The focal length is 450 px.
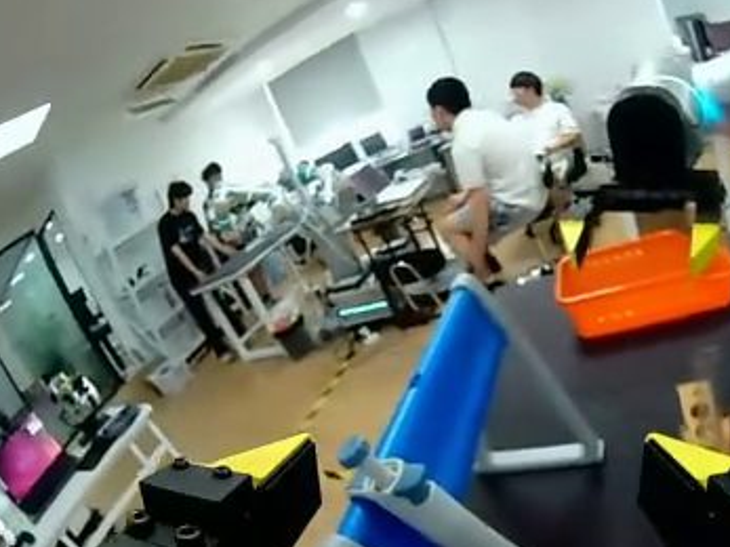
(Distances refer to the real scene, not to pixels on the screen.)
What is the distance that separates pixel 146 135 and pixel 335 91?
8.621ft

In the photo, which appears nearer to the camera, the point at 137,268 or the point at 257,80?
the point at 137,268

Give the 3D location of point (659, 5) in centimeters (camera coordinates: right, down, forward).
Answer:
(315.0, -318.7, 361.6)

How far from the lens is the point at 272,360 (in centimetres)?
339.5

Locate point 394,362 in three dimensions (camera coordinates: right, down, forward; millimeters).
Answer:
(158, 503, 2485)

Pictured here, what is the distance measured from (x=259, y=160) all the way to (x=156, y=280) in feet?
8.613

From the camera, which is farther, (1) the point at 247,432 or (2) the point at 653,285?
(1) the point at 247,432

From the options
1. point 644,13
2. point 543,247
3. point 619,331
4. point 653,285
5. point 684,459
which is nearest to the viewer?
point 684,459

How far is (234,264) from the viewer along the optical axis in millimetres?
3388

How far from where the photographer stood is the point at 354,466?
20.6cm

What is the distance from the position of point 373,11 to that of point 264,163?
8.732 ft

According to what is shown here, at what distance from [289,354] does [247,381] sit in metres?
0.448

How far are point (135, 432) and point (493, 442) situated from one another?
53.46 inches

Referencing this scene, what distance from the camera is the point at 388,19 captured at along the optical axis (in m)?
5.099

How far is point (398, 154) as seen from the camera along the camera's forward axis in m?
5.340

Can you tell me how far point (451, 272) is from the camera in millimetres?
1827

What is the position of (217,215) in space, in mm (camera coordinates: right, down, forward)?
(-996, -375, 2859)

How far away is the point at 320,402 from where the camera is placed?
248.7 centimetres

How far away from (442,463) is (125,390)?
554.3 cm

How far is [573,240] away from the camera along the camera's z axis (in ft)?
1.009

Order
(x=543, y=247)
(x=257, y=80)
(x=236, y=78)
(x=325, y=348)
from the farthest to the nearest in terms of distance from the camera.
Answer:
(x=257, y=80) → (x=236, y=78) → (x=325, y=348) → (x=543, y=247)

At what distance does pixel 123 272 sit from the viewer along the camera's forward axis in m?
3.990
